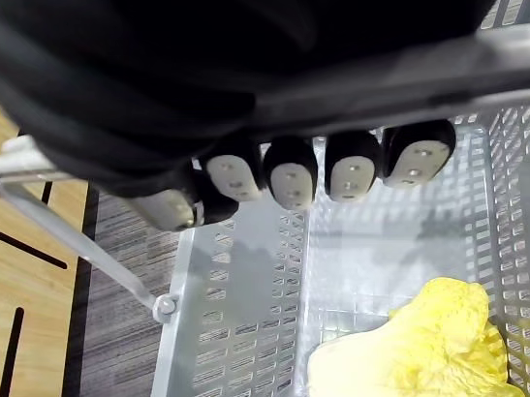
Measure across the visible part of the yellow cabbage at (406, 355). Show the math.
Actual span ≈ 17.1 cm
Edges: (311, 355), (507, 355)
Span in the image = 507 - 311 = 196 px
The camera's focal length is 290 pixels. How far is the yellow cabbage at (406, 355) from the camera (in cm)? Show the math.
Depth = focal length * actual span / span in the image = 290 * 17.1 / 196 = 25.3 cm
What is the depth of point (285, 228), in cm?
30.2
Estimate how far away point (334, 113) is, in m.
0.065
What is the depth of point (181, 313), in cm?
18.4
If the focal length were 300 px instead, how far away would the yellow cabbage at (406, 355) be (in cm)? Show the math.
Depth = focal length * actual span / span in the image = 300 * 17.1 / 196 = 26.2 cm
